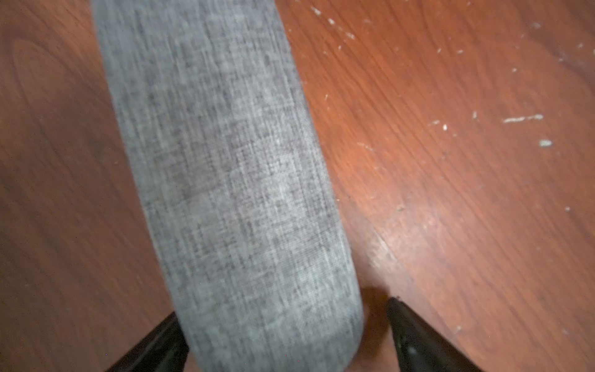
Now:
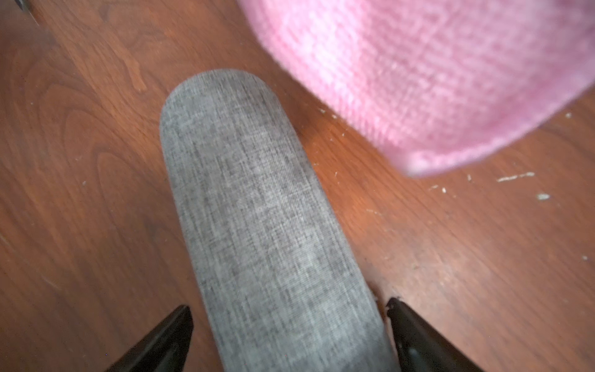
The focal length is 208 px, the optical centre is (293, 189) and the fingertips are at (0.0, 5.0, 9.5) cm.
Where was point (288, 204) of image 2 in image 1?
[261, 119]
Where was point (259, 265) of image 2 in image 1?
[217, 190]
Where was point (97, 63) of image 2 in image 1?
out of view
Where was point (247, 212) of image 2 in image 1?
[207, 121]
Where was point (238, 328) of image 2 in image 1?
[187, 258]
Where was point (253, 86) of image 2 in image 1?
out of view
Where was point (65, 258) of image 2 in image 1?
out of view
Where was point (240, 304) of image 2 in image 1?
[190, 233]
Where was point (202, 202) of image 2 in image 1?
[146, 100]
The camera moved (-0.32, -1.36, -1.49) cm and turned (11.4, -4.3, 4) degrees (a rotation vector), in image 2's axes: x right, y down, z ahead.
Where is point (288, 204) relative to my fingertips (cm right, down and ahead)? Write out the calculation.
Same point in image 1: (261, 119)
Lens distortion: small, but non-square pixels can throw off triangulation
Depth ≈ 8.5 cm
Right of the camera = (x - centre x) · depth / focal length = (288 - 293) · 8.5 / 208 = -0.2 cm
Down from the camera = (y - centre y) · depth / focal length = (204 - 189) · 8.5 / 208 = 0.6 cm
From the fingertips = (right, down, depth) - fingertips = (-0.2, 0.6, 8.5) - (0.0, 5.0, 9.5) = (-0.2, -4.4, -1.0) cm
If I closed now, would that point be between the fingertips? no
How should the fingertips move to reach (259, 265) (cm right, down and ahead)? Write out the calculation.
Same point in image 1: (217, 190)
Lens distortion: small, but non-square pixels can throw off triangulation
Depth ≈ 7.8 cm
Right of the camera ≈ -1.3 cm
Down from the camera ≈ 2.7 cm
From the fingertips = (right, down, depth) - fingertips = (-1.3, 2.7, 7.8) - (0.0, 5.0, 9.5) = (-1.3, -2.3, -1.7) cm
If I closed now, would that point be between the fingertips? no
